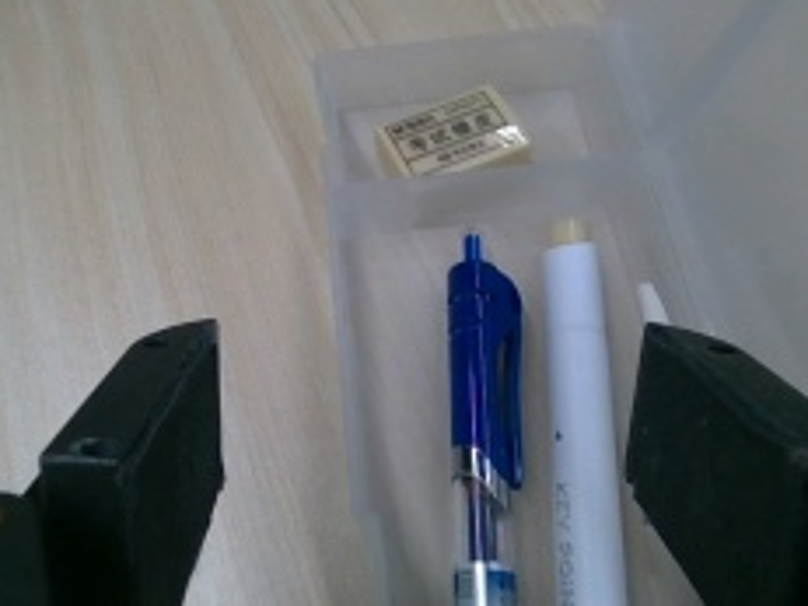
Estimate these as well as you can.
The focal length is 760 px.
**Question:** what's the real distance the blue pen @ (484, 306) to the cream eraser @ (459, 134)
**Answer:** 1.8 in

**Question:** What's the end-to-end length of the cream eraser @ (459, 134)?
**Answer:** 1.3 in

